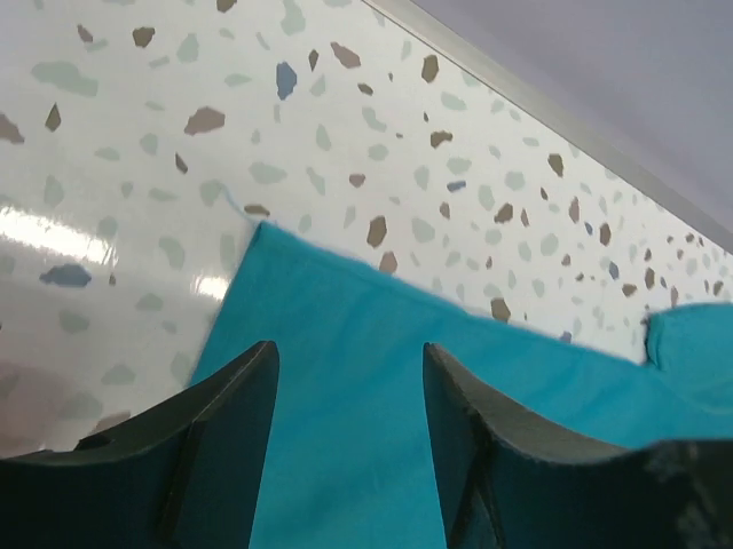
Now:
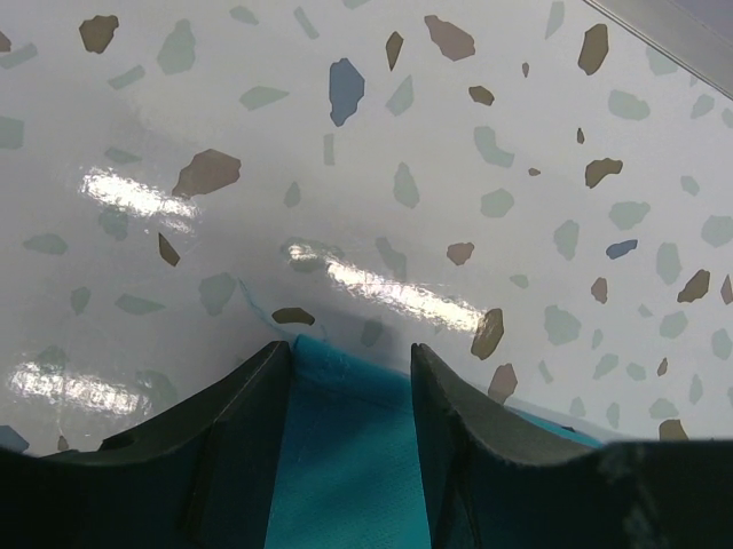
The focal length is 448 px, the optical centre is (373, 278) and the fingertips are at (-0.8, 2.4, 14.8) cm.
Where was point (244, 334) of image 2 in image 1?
[227, 219]
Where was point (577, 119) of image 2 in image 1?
[423, 107]
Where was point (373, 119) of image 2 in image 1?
[302, 98]
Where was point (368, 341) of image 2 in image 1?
[302, 229]
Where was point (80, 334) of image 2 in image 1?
[127, 211]
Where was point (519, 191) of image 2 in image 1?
[391, 146]
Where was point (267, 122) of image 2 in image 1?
[240, 94]
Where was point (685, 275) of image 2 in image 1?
[497, 205]
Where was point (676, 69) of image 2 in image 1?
[479, 84]
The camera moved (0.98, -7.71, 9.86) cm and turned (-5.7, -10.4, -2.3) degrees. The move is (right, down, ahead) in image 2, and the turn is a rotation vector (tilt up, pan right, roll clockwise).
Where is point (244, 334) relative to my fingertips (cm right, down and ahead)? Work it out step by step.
In image 1: (227, 219)
Lens distortion: small
Without the rotation = (227, 219) rotated by (5.7, 10.4, 2.3) degrees = (314, 172)
Disparity in y = 172 - 334 = -162 px
Pixels from centre = 172 - 278 = -106 px
Depth = (focal length * move down - pixels from centre * move ahead) / disparity = (448 * (-7.71) - (-106) * 9.86) / (-162) = (-3454.08 - (-1045.16)) / (-162) = -2408.92 / (-162) = 14.9 cm
Right of the camera = (x - centre x) * depth / focal length = (244 - 373) * 14.9 / 448 = -4.3 cm
Down from the camera = (y - centre y) * depth / focal length = (334 - 278) * 14.9 / 448 = 1.9 cm
Offset = (right, down, depth) - fingertips = (-4.3, 1.9, 14.9) - (-0.8, 2.4, 14.8) = (-3.5, -0.5, 0.1) cm
If I closed now, would that point be between the fingertips? maybe
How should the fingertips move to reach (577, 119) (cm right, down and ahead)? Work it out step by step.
In image 1: (423, 107)
Lens distortion: small
Without the rotation = (423, 107) rotated by (5.7, 10.4, 2.3) degrees = (521, 49)
Disparity in y = 49 - 119 = -70 px
Pixels from centre = 49 - 278 = -229 px
Depth = (focal length * move down - pixels from centre * move ahead) / disparity = (448 * (-7.71) - (-229) * 9.86) / (-70) = (-3454.08 - (-2257.94)) / (-70) = -1196.14 / (-70) = 17.1 cm
Right of the camera = (x - centre x) * depth / focal length = (577 - 373) * 17.1 / 448 = 7.8 cm
Down from the camera = (y - centre y) * depth / focal length = (119 - 278) * 17.1 / 448 = -6.1 cm
Offset = (right, down, depth) - fingertips = (7.8, -6.1, 17.1) - (-0.8, 2.4, 14.8) = (8.6, -8.5, 2.3) cm
If I closed now, would that point be between the fingertips? no
